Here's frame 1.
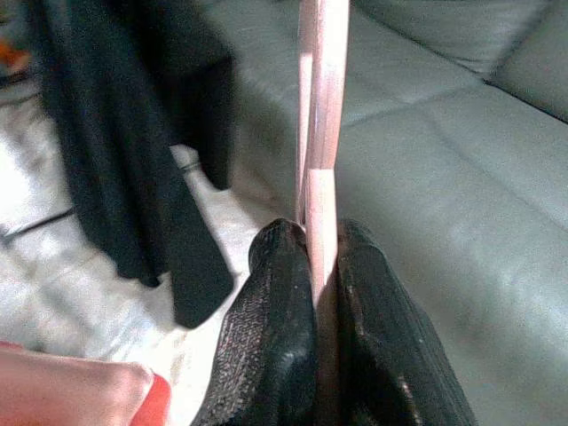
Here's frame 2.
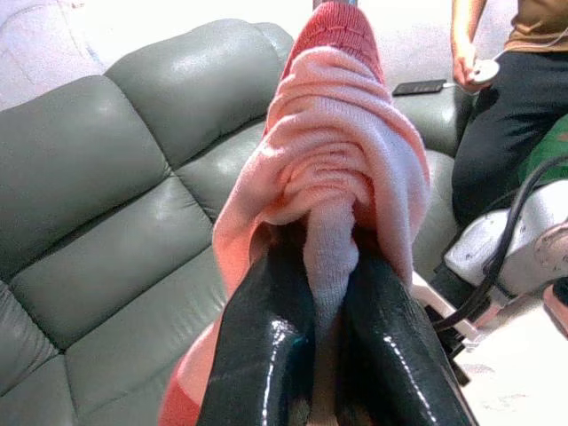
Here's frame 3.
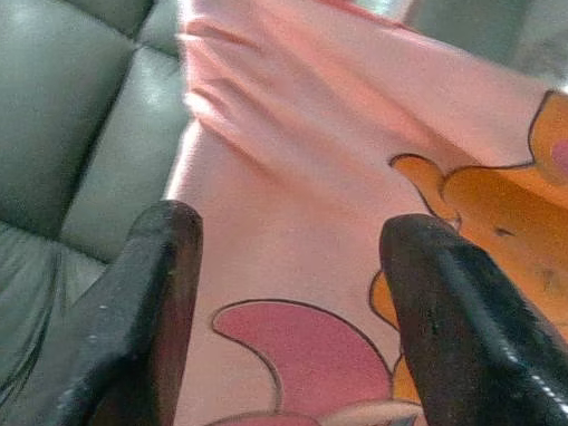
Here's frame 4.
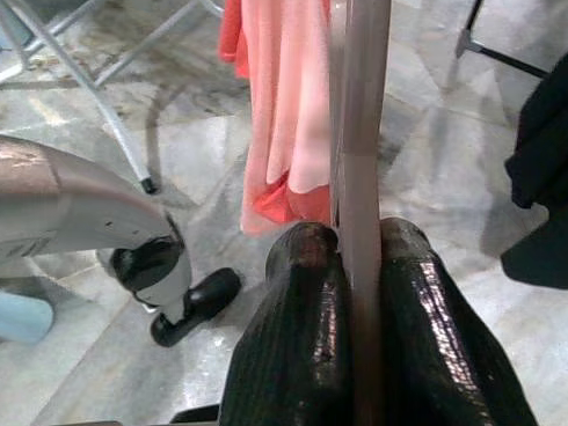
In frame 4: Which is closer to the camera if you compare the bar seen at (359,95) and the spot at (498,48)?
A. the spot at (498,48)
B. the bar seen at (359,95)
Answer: B. the bar seen at (359,95)
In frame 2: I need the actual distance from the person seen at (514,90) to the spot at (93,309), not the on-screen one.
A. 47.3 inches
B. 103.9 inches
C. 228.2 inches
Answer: A. 47.3 inches
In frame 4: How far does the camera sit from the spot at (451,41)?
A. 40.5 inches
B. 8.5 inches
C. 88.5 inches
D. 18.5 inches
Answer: A. 40.5 inches
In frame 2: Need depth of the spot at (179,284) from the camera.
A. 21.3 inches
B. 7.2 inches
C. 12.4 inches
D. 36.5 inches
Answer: D. 36.5 inches
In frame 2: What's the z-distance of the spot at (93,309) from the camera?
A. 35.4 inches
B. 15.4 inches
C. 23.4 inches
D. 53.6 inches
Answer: A. 35.4 inches
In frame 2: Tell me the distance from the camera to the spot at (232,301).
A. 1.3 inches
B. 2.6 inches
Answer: B. 2.6 inches
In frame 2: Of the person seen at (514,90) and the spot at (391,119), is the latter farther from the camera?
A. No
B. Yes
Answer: A. No
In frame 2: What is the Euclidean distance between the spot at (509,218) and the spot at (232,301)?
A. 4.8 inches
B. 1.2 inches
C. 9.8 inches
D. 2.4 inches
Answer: C. 9.8 inches
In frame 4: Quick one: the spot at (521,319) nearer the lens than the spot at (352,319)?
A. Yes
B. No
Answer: B. No
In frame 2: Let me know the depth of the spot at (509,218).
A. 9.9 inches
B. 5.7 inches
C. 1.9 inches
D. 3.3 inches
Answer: A. 9.9 inches
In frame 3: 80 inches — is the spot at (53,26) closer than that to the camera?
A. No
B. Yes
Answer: B. Yes
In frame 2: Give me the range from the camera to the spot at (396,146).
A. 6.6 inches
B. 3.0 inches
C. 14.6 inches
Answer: B. 3.0 inches
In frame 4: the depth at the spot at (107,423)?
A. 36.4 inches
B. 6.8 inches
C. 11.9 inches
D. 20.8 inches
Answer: C. 11.9 inches
